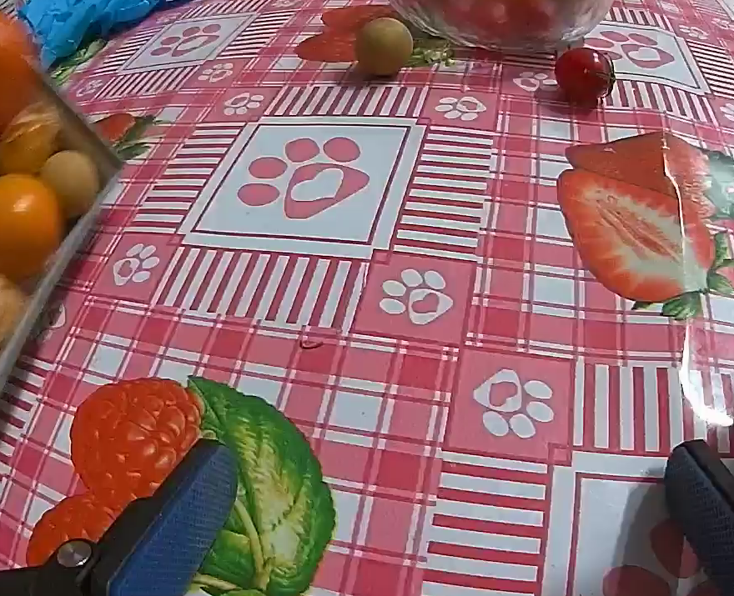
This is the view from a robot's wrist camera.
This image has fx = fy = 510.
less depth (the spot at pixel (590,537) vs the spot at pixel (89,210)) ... The spot at pixel (590,537)
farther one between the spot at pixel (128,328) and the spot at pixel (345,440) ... The spot at pixel (128,328)
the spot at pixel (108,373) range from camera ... 14.3 cm
